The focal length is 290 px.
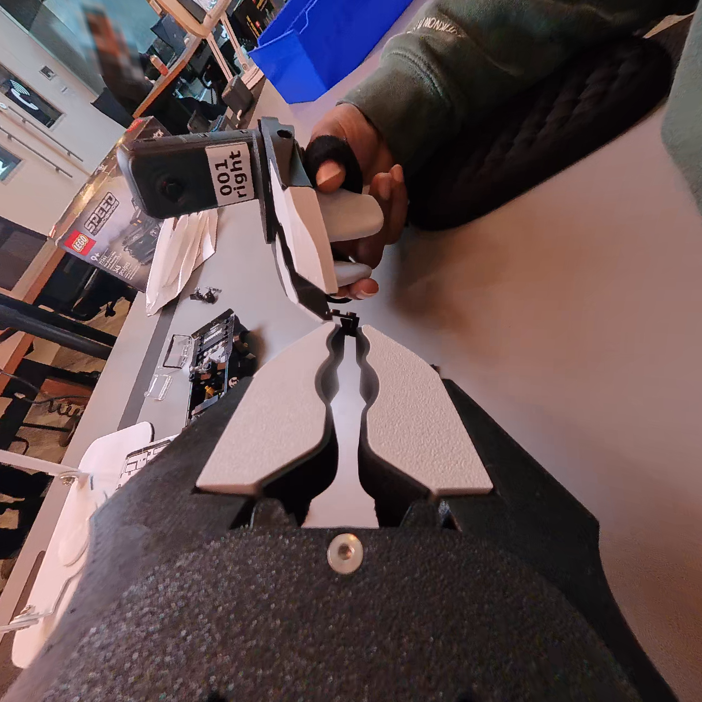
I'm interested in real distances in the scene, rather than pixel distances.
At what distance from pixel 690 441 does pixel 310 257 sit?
0.595 ft

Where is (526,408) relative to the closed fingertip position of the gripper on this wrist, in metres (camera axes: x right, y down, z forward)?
(0.097, 0.040, 0.017)

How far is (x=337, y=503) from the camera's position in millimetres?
194

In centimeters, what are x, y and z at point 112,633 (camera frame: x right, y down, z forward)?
(-3.3, 3.9, 4.0)

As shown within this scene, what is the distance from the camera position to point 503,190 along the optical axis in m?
0.216

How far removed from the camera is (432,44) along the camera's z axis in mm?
206

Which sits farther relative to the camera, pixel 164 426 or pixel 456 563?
pixel 164 426

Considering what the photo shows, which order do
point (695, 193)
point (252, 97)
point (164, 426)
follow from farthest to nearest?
point (252, 97)
point (164, 426)
point (695, 193)

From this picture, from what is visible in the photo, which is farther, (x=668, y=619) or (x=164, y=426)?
(x=164, y=426)

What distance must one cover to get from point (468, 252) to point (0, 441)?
1798mm

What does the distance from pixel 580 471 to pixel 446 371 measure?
0.083 meters

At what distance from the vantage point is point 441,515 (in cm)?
6.0

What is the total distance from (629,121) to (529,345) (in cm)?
16.5

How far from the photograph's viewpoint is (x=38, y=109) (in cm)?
392.3

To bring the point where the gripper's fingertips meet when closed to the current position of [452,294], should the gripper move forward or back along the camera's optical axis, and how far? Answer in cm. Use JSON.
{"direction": "forward", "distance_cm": 6.9}

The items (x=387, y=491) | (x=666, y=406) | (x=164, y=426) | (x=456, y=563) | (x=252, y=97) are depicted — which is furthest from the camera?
(x=252, y=97)

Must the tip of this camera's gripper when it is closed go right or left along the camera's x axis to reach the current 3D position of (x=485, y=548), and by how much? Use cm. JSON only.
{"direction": "right", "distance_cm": 2.4}

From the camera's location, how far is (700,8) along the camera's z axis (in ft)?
0.467

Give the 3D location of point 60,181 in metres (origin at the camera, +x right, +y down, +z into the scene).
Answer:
(-3.944, -2.296, 3.999)

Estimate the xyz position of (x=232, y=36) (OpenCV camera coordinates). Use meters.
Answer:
(-0.371, -0.985, 0.923)

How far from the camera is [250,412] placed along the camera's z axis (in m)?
0.081

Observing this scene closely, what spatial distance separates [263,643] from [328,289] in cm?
11.7

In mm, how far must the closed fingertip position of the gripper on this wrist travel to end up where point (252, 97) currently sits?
1000

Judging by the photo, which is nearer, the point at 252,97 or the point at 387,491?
the point at 387,491

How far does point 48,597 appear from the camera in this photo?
31.3 cm

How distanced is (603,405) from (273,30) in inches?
32.61

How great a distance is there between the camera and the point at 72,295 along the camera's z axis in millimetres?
1475
